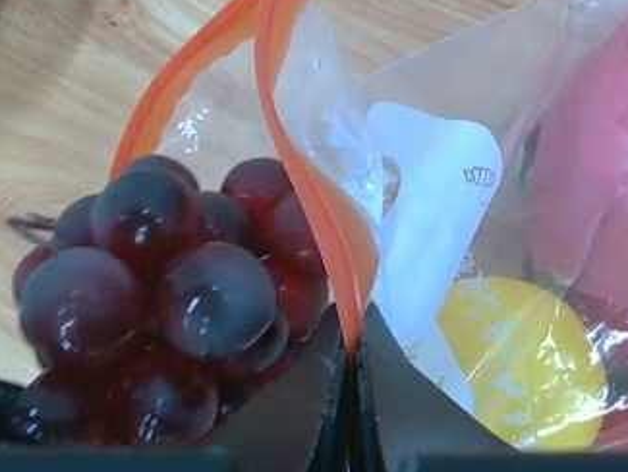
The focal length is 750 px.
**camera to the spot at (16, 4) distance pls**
The depth of the spot at (16, 4) is 0.357 m.

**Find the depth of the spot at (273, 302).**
The distance from the camera to the spot at (273, 302) comes out to 0.131 m.

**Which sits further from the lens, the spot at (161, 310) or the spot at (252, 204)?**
Between the spot at (252, 204) and the spot at (161, 310), the more distant from the lens is the spot at (252, 204).

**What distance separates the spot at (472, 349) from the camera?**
Looking through the camera, the spot at (472, 349) is about 0.214 m away.

